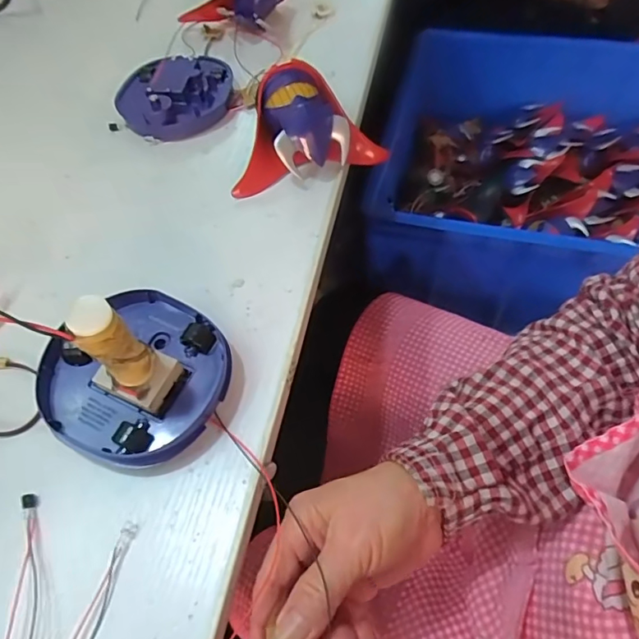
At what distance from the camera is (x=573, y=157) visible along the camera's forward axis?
746 mm

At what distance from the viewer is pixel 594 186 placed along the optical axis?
707mm

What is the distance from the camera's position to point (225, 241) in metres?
0.382

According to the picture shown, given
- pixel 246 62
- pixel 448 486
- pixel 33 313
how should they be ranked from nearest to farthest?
pixel 448 486
pixel 33 313
pixel 246 62

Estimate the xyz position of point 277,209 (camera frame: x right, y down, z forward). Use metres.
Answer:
(-0.034, -0.087, 0.395)

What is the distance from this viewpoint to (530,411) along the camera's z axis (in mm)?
308

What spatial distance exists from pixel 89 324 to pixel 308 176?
9.63 inches

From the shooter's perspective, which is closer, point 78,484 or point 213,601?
point 213,601

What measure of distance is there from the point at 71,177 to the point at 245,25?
24.8 centimetres

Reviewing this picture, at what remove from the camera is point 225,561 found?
0.269 metres

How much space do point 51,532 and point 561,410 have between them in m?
0.307

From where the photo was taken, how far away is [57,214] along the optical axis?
1.364ft

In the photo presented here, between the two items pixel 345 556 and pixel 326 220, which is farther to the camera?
pixel 326 220

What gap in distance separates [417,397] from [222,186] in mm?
277

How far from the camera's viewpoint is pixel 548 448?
306mm

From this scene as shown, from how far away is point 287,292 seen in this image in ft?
1.168

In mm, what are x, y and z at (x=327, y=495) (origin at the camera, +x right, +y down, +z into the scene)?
(4, 99, 279)

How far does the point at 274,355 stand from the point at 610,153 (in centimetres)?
71.2

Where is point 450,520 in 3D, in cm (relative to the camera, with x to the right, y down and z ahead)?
(7.3, 11.3, 27.8)

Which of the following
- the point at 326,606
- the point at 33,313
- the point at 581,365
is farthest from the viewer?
the point at 33,313

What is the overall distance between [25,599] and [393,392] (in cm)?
35.7

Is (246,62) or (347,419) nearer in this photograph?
(246,62)

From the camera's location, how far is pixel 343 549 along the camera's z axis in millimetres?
252
